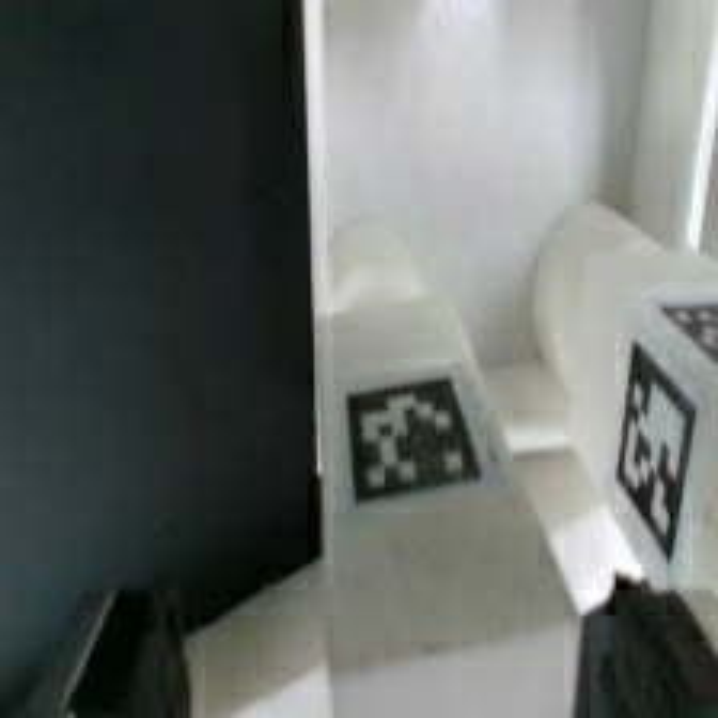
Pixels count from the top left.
depth to the spot at (475, 248) ... 15.7cm
depth to the spot at (443, 453) ... 8.5cm
the spot at (290, 33) ↔ the spot at (235, 113) distance ... 2.0cm
the spot at (443, 453) / the spot at (475, 248) distance ... 8.0cm
the spot at (225, 383) depth estimate ... 15.9cm
depth at the spot at (645, 59) ... 15.0cm
depth reading for the spot at (290, 33) ... 14.0cm
